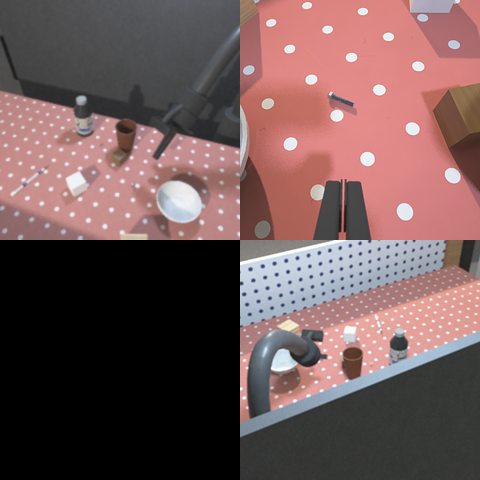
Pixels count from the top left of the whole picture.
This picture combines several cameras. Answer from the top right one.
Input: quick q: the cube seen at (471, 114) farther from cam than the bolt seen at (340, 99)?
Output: no
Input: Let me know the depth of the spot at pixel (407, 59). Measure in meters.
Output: I'd say 0.204 m.
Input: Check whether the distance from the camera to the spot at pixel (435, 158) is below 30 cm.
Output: yes
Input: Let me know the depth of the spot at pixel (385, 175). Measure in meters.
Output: I'd say 0.160 m.
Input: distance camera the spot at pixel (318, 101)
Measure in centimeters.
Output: That's 18.4 cm.
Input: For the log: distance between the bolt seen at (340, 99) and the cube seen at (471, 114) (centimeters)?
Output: ~9.8 cm
